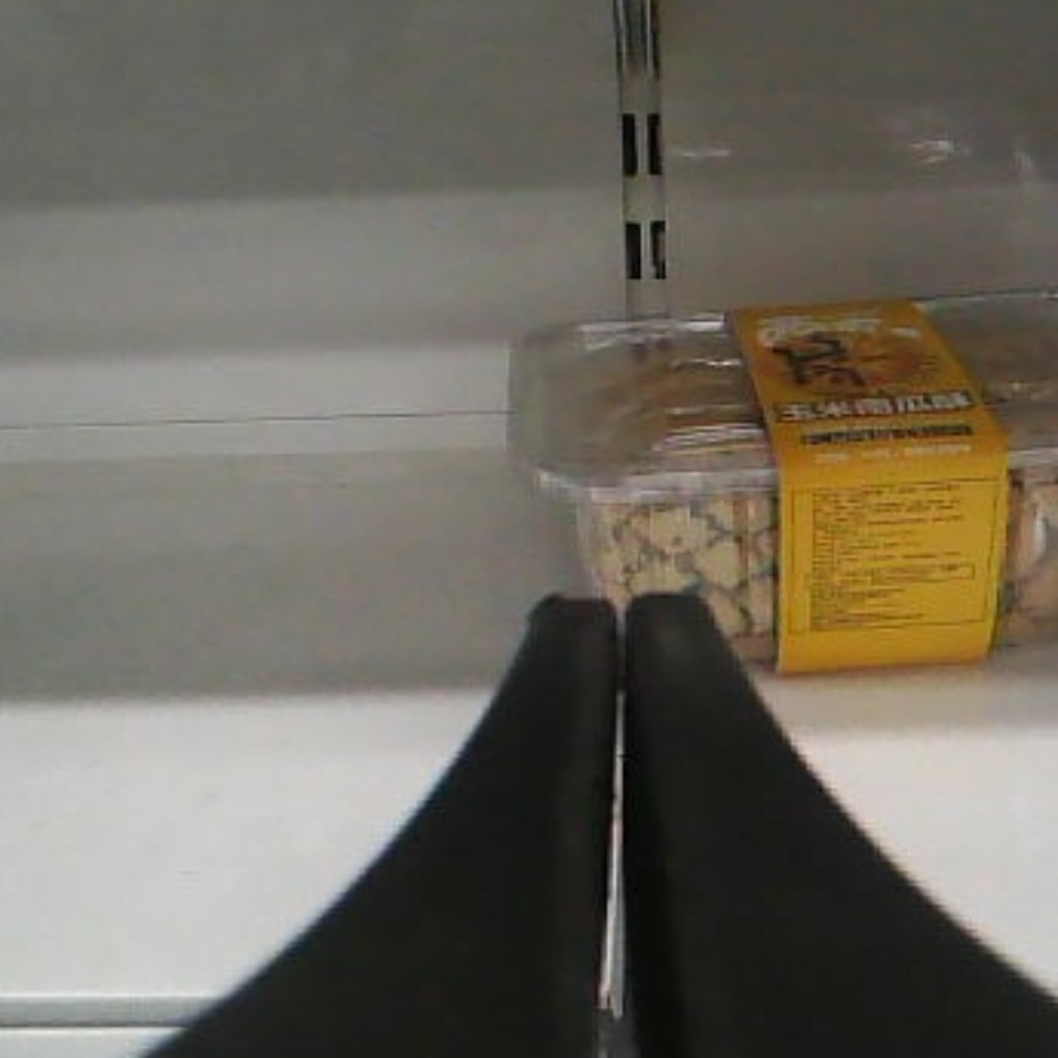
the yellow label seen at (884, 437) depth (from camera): 48.5 centimeters
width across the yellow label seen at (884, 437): 7.1 centimeters
